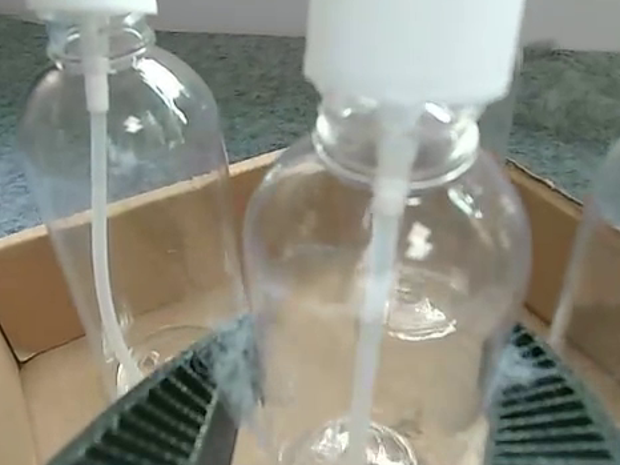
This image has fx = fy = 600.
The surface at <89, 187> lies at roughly 4.9 in from the camera.
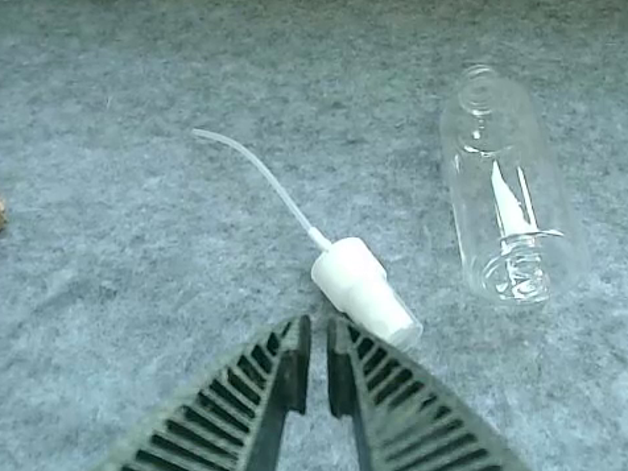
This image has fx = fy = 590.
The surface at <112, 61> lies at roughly 12.9 in from the camera.
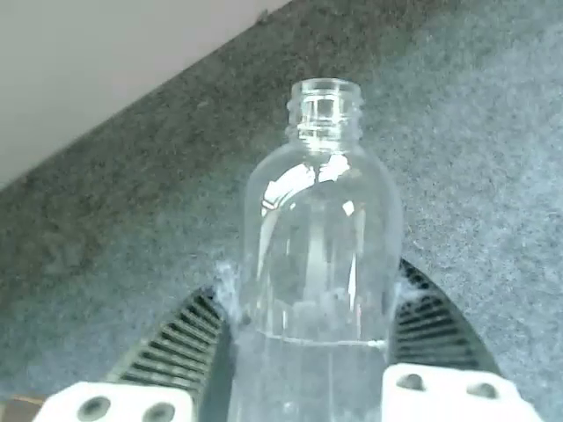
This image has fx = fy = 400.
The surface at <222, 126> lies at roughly 13.7 in from the camera.
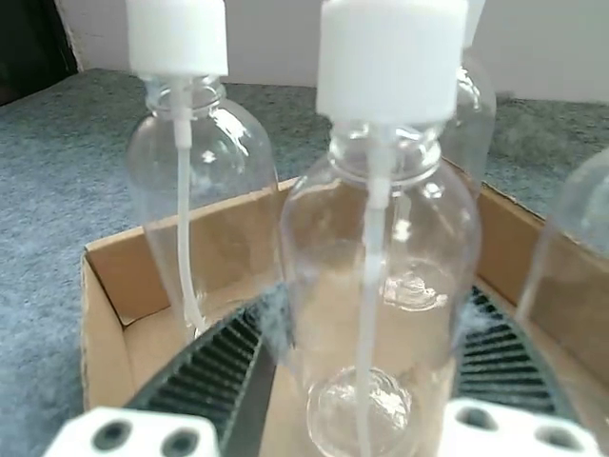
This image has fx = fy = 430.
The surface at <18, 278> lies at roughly 8.5 in from the camera.
